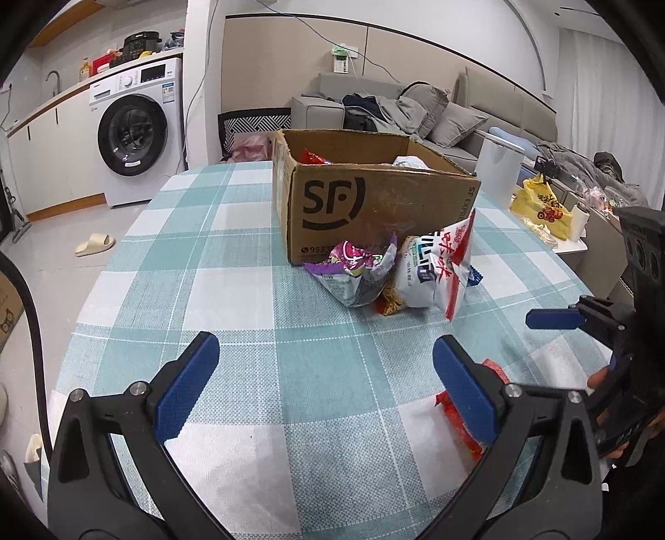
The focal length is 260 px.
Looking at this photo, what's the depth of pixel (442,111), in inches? 69.4 inches
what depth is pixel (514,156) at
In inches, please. 27.5 inches
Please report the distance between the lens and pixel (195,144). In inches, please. 62.8 inches
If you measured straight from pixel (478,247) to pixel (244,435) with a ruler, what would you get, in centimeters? 45.2 centimeters
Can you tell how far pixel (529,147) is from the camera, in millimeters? 2027 millimeters
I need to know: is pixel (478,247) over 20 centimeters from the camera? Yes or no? Yes
